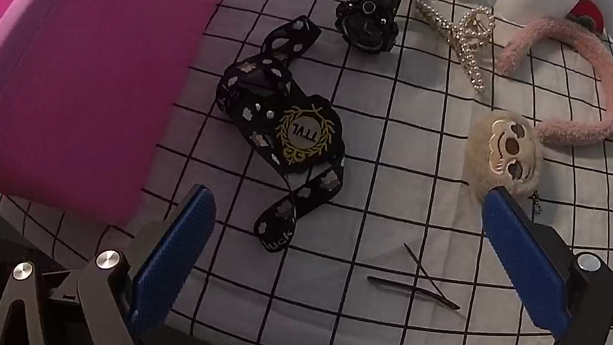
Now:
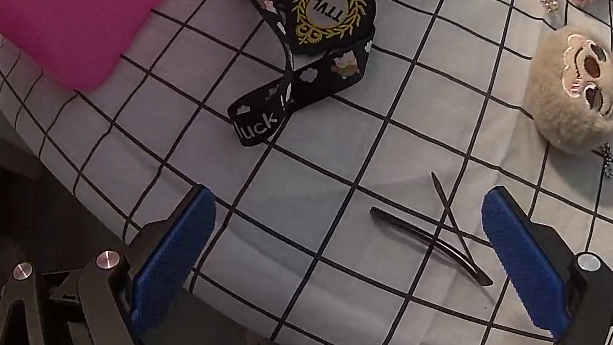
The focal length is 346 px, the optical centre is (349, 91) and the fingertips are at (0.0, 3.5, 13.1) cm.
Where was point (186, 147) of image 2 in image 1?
[223, 259]
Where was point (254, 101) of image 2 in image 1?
[268, 217]
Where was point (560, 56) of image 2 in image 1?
[486, 144]
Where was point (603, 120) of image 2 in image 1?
[523, 184]
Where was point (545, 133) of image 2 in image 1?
[481, 199]
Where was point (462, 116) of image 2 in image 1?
[419, 197]
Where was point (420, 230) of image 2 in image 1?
[403, 284]
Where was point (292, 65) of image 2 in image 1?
[290, 187]
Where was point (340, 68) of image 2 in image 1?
[326, 184]
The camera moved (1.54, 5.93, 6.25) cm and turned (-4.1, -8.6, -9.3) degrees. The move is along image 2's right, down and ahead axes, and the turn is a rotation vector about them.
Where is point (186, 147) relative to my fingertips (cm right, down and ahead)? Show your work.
Match in image 1: (223, 259)
Lens distortion: too large to triangulate
Estimated depth ≈ 17.1 cm
Right of the camera ≈ -8.8 cm
Down from the camera ≈ 3.0 cm
Offset = (right, down, depth) − fingertips = (-8.8, 3.0, 17.1) − (0.0, 3.5, 13.1) = (-8.8, -0.5, 4.0) cm
Between the fingers? no
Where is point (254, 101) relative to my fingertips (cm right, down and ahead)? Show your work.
Match in image 1: (268, 217)
Lens distortion: too large to triangulate
Estimated depth ≈ 16.7 cm
Right of the camera = (x − centre x) × depth / focal length = (254 − 349) × 16.7 / 346 = -4.6 cm
Down from the camera = (y − centre y) × depth / focal length = (101 − 91) × 16.7 / 346 = 0.5 cm
Offset = (right, down, depth) − fingertips = (-4.6, 0.5, 16.7) − (0.0, 3.5, 13.1) = (-4.6, -3.0, 3.6) cm
Between the fingers? no
